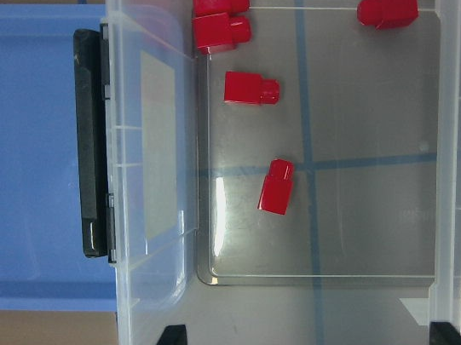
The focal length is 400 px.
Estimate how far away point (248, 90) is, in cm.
42.0
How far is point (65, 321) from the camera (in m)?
0.478
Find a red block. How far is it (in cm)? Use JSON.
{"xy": [394, 8], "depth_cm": 40.5}
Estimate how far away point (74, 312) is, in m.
0.475
